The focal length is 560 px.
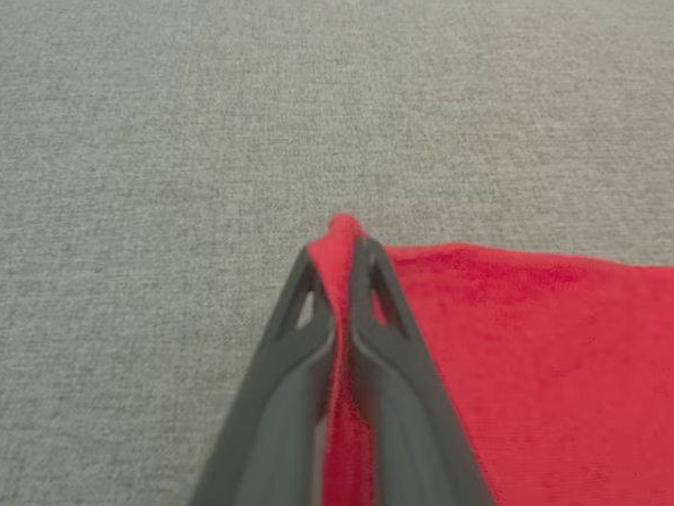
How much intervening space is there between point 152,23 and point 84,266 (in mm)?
128

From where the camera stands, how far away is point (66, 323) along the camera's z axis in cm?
13.5

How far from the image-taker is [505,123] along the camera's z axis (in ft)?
0.601

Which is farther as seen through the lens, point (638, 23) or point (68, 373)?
point (638, 23)

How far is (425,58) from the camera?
0.208 meters

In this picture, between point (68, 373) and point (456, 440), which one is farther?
point (68, 373)

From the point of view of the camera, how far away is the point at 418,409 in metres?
0.071

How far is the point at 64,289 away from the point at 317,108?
0.097 m

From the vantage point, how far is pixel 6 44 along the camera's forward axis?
213 millimetres

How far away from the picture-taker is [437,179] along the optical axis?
0.545 ft

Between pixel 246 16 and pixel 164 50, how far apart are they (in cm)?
4.1

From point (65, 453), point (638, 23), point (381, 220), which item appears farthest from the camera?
point (638, 23)

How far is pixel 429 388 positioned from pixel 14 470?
9.3 centimetres

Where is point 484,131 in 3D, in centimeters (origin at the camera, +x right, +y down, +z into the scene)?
(4.8, -4.0, 18.0)

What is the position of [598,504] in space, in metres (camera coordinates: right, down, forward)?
(0.052, 0.050, 0.112)

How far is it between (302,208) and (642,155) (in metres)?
0.109

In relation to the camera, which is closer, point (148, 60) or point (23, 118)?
point (23, 118)

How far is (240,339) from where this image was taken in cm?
13.3

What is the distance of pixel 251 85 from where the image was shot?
19.4cm

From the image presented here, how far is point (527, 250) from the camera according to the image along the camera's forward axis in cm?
15.0

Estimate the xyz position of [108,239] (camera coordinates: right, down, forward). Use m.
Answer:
(-0.062, -0.004, 0.151)

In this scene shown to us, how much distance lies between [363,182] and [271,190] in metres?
0.027

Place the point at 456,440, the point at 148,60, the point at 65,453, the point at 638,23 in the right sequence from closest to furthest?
the point at 456,440 < the point at 65,453 < the point at 148,60 < the point at 638,23
